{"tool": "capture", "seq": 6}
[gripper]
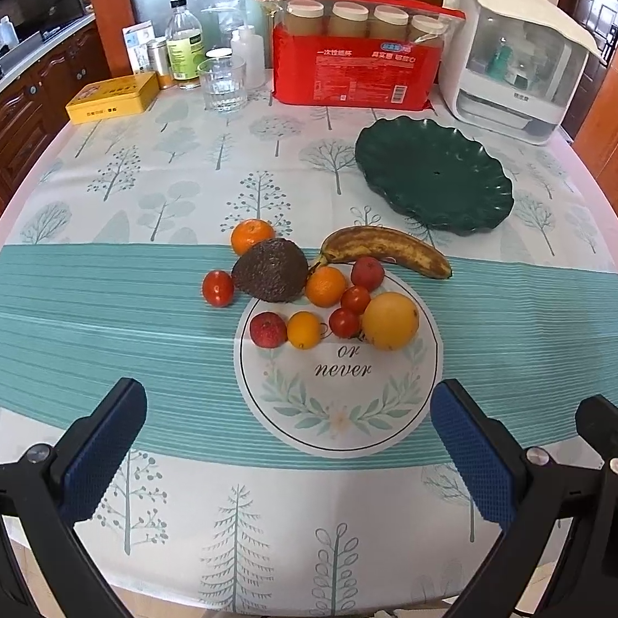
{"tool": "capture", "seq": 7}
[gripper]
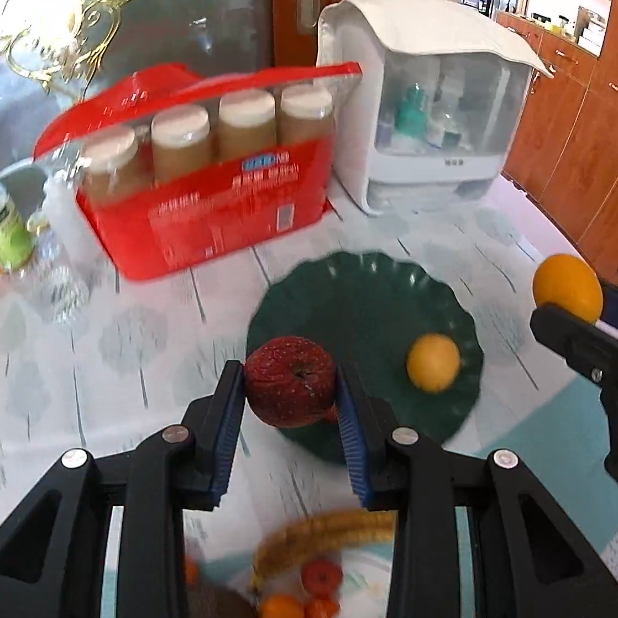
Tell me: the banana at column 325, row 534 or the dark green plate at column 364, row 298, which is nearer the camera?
The banana
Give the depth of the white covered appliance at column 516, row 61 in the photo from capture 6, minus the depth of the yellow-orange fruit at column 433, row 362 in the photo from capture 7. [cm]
11.6 centimeters
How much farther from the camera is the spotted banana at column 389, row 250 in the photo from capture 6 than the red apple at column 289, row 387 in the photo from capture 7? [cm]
23.9 centimeters
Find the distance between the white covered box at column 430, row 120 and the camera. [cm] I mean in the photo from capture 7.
37.1 centimeters
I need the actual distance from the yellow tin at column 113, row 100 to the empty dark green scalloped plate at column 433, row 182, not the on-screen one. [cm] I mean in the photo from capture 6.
58.3 centimeters
